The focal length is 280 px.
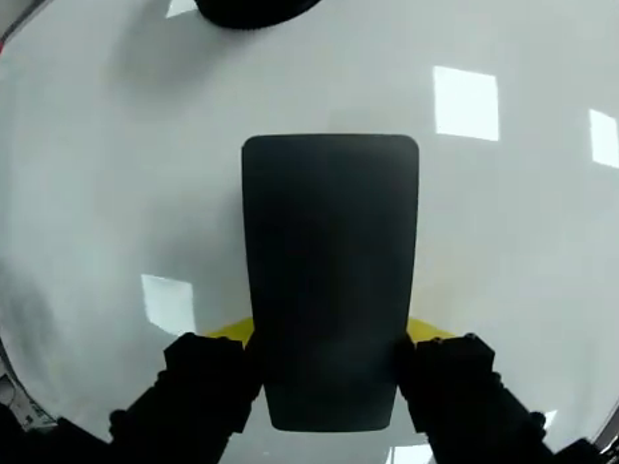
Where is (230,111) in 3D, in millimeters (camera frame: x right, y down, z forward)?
(-37, -56, 119)

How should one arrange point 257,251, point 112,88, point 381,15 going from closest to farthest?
point 257,251 → point 381,15 → point 112,88

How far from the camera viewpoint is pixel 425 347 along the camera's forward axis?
0.254 feet

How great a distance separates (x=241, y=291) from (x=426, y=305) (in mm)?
89

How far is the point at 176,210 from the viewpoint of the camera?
13.0 centimetres

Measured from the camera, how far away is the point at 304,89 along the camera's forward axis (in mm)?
113

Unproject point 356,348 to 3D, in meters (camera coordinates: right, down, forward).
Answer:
(0.015, 0.038, 0.085)

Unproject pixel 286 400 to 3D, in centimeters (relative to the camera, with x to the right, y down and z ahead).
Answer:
(-0.9, 6.4, 9.2)

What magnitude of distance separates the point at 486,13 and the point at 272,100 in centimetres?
12.8

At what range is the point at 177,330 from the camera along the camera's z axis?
14.2 cm

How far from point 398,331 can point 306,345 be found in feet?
0.098

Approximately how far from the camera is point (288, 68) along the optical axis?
112 mm

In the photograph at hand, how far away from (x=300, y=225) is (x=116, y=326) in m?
0.163

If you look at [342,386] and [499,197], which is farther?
[499,197]

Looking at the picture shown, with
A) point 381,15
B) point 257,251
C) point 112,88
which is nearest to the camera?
point 257,251

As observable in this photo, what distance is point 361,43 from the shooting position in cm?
10.6

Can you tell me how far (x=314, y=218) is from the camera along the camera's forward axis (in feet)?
0.251

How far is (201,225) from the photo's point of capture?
0.424ft

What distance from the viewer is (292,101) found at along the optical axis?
115mm

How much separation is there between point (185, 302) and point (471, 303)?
0.484ft

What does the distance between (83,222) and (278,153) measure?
158mm

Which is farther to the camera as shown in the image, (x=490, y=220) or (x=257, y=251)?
(x=490, y=220)
